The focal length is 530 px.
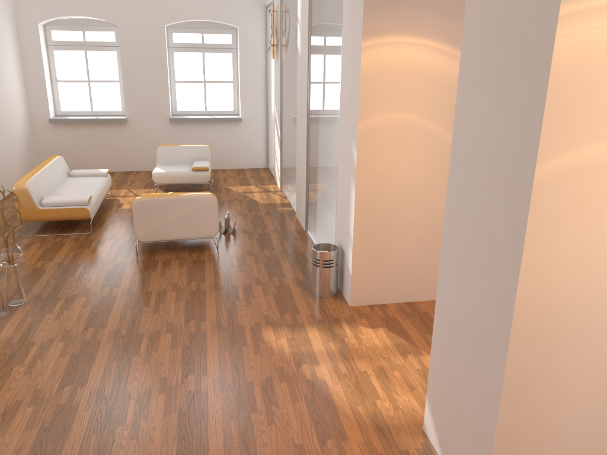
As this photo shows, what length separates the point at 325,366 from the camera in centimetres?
377

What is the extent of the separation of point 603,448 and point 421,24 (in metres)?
3.08

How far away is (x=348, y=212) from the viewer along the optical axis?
4606 millimetres

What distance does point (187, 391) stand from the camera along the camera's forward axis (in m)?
3.47

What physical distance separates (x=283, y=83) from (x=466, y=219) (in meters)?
6.05

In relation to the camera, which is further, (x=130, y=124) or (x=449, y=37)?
(x=130, y=124)

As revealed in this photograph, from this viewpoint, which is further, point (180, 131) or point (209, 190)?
point (180, 131)

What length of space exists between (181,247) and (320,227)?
64.7 inches

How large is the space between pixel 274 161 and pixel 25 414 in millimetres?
6642

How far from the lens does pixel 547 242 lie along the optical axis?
2.07 metres

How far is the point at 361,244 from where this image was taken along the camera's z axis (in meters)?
4.53

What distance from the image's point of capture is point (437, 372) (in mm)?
2913

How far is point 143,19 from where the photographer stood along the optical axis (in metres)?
9.27

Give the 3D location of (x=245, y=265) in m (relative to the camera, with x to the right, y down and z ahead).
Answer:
(-0.62, 0.40, 5.59)

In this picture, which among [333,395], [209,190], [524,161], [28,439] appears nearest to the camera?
[524,161]

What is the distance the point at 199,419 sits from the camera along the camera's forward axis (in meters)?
3.20

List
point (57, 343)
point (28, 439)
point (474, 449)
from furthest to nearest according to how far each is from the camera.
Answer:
point (57, 343)
point (28, 439)
point (474, 449)

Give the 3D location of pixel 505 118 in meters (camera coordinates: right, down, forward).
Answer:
(0.82, -0.45, 2.14)

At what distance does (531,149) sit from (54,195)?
6.30m

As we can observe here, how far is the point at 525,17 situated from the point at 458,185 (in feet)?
2.74

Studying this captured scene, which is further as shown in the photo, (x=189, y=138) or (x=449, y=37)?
(x=189, y=138)

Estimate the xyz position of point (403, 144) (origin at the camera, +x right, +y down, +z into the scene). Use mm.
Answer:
(825, -679, 4319)

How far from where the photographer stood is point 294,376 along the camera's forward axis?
3651 millimetres
